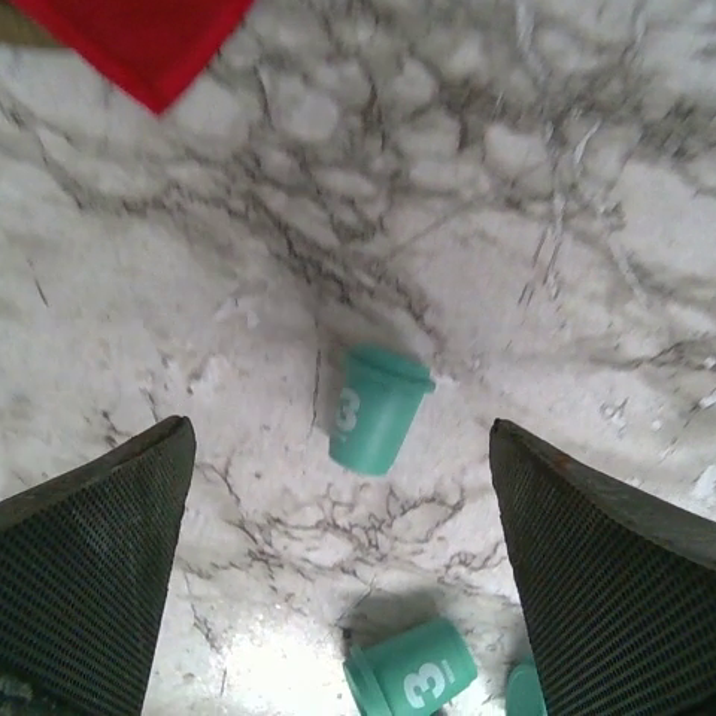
[request] Along the approach vector, what's the offset from the TCP to the single teal capsule? Answer in a sentence.
[reply] The along-axis distance from the fingertips to the single teal capsule works out to 3.4 cm.
[request] How far away is the red cloth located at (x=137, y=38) from the hand's fingertips? Answer in a sentence.
[reply] Measured at the fingertips, my distance to the red cloth is 17.4 cm.
[request] how far is the single teal capsule off the gripper centerline, left or right? Answer in a sentence.
[reply] Measured left/right from the fingertips, the single teal capsule sits 1.8 cm right.
